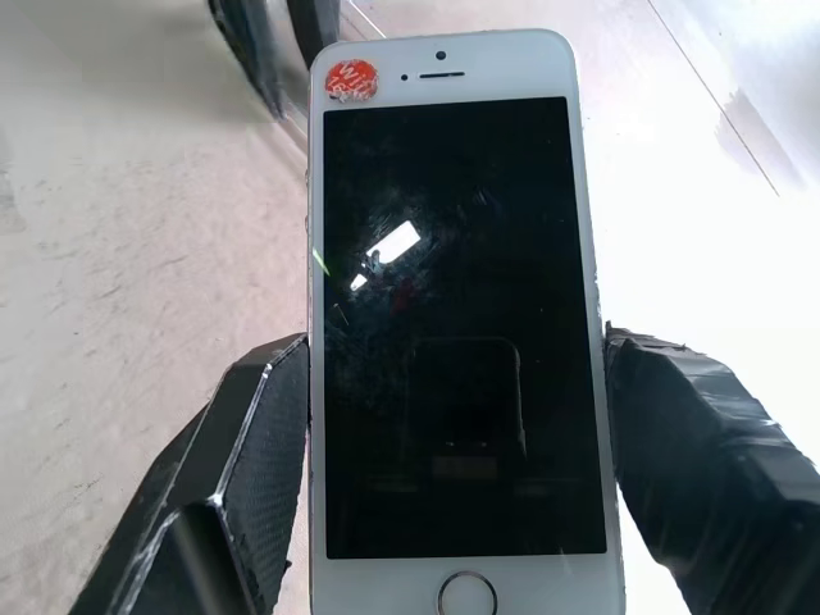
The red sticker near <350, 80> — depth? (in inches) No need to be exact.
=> About 4 inches.
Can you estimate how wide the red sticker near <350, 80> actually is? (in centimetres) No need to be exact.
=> About 1 centimetre.
